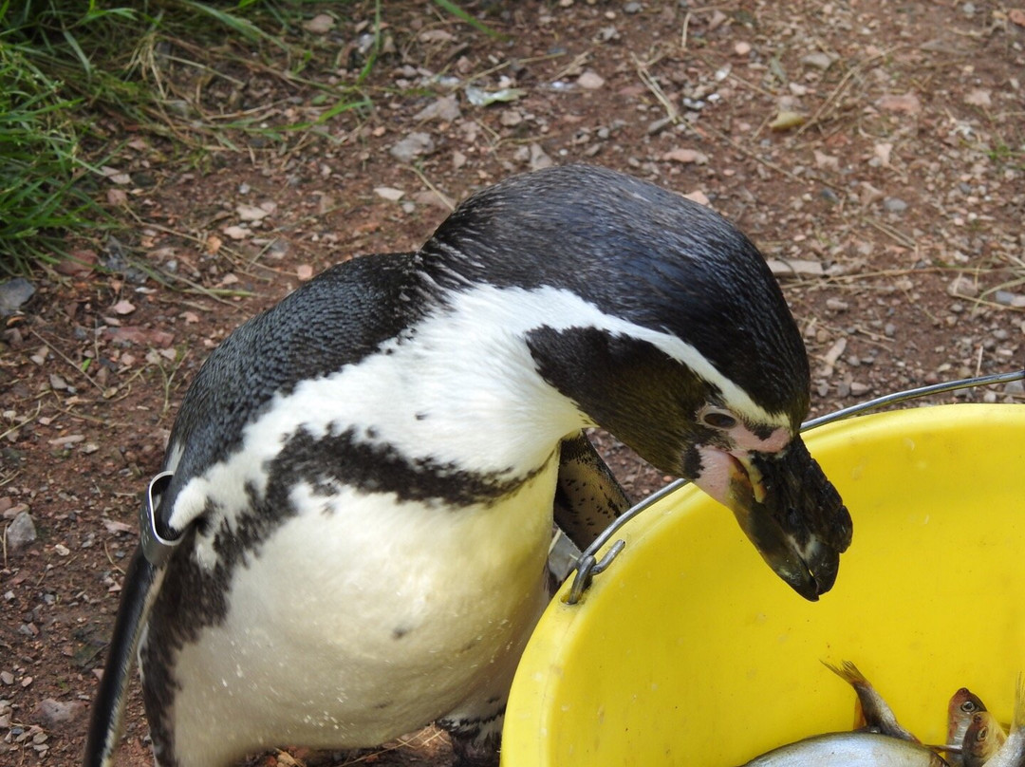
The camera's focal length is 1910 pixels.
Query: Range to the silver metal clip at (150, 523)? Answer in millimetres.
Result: It's 802 millimetres away.
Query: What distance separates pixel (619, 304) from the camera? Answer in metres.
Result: Roughly 0.69 metres.
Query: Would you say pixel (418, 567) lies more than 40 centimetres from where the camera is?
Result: Yes
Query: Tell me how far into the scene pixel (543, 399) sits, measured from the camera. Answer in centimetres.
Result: Close to 75 centimetres.
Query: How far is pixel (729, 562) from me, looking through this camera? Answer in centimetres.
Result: 87 centimetres, roughly.
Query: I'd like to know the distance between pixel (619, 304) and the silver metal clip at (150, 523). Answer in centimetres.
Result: I get 24 centimetres.
